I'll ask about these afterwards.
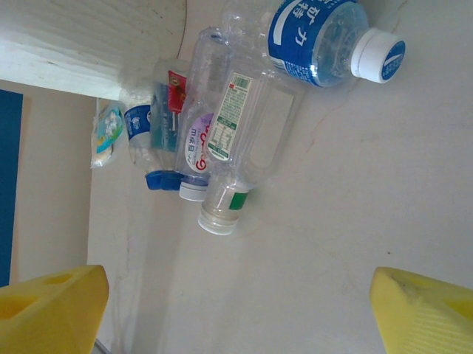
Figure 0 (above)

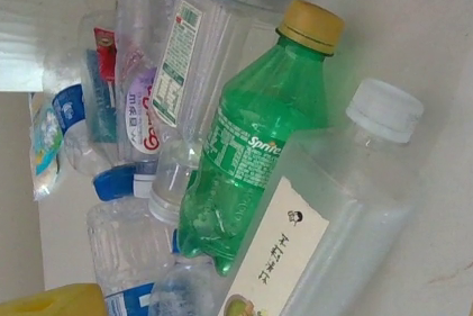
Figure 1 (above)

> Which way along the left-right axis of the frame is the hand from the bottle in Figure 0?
Left
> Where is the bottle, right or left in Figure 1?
Right
